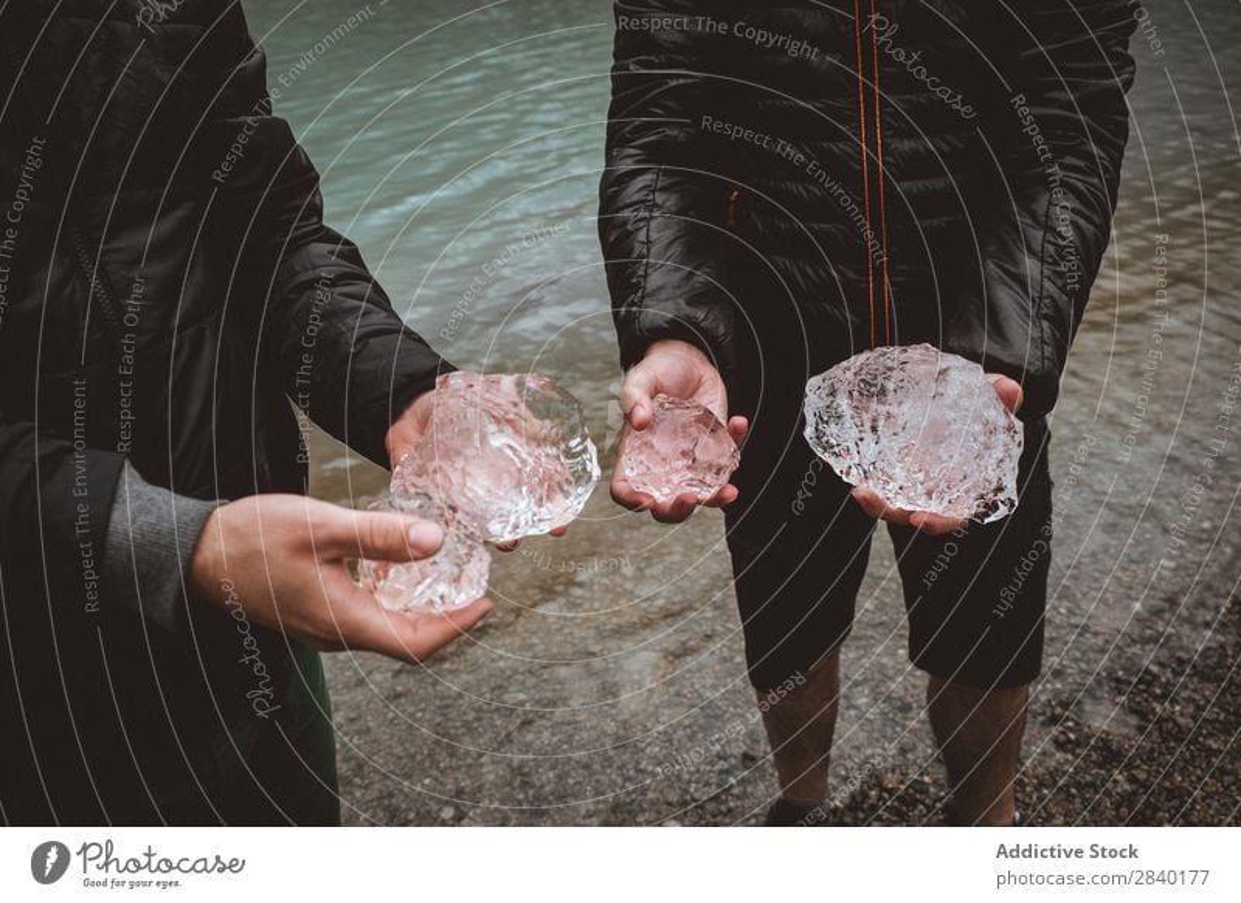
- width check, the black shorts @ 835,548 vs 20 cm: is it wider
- Yes.
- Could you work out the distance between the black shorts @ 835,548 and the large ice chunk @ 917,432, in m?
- Approximately 0.181 m.
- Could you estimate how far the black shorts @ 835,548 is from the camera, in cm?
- Approximately 134.9 cm.
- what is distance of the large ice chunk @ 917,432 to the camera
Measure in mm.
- Approximately 1230 mm.
